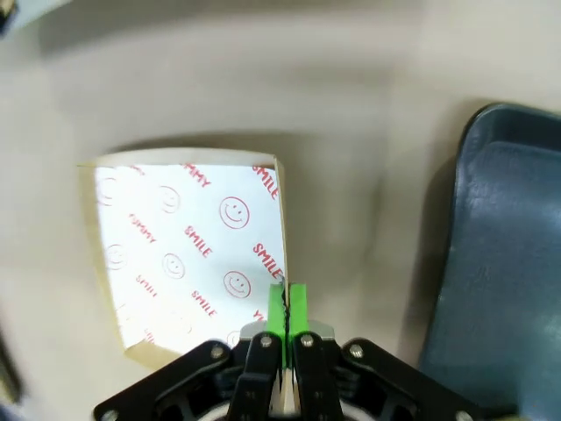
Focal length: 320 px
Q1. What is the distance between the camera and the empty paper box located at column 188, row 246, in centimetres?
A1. Estimated at 18.3cm.

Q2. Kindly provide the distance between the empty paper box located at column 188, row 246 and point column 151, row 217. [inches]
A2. I get 1.2in.

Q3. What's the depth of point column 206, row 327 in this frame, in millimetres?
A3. 197mm.

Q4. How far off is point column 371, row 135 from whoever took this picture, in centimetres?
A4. It's about 16.7cm away.

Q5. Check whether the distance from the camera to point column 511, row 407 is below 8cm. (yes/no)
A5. no

